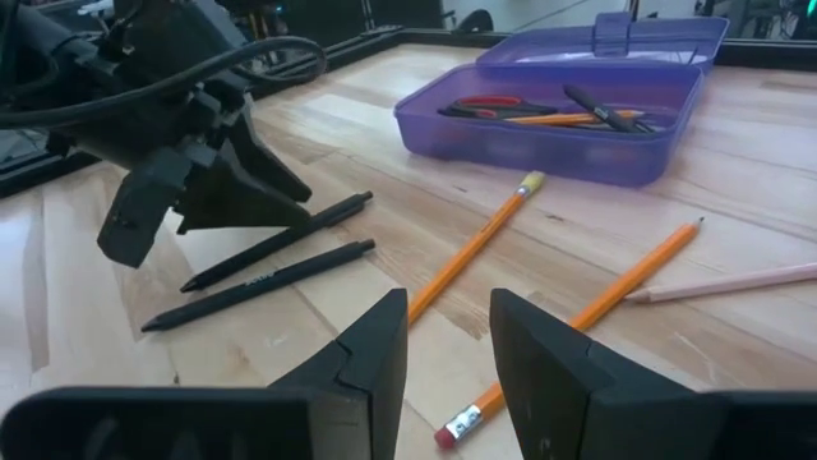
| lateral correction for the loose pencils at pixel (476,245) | right |
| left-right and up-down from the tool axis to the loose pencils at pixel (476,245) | right: 2.8 cm and down: 3.7 cm |
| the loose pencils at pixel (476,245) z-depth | 24.4 cm |
